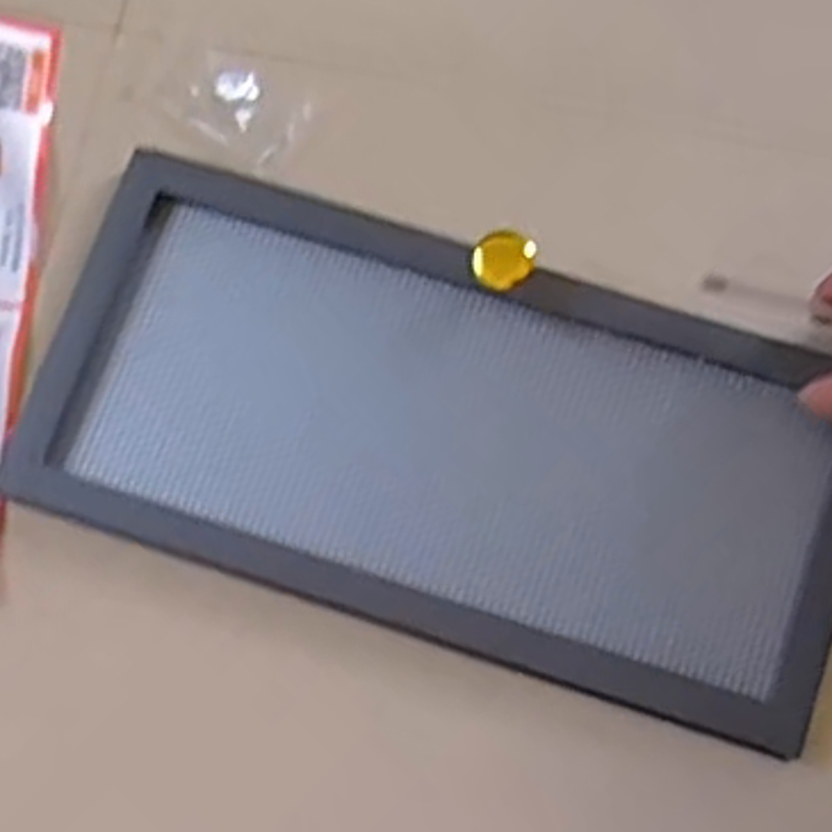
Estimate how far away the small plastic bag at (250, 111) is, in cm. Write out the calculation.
Edges: (180, 81), (299, 145)
True size ≈ 6.4 cm
Apparent size = √((299 - 180)² + (145 - 81)²) = 135 px
Focal length ≈ 1300 px
Depth = focal length · true size / apparent size = 1300 · 6.4 / 135 = 61.6 cm
